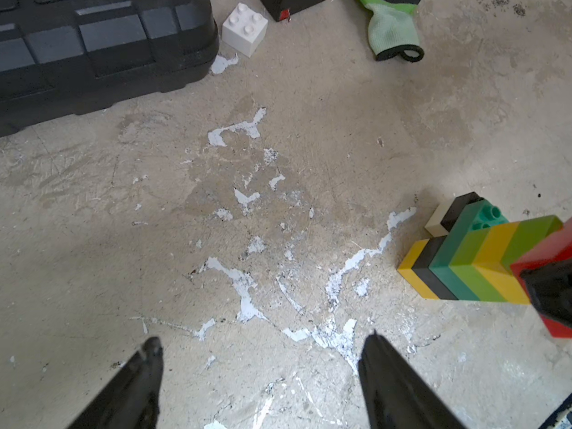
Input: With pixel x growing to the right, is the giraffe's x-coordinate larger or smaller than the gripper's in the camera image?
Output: larger
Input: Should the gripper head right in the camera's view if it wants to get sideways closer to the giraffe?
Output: yes
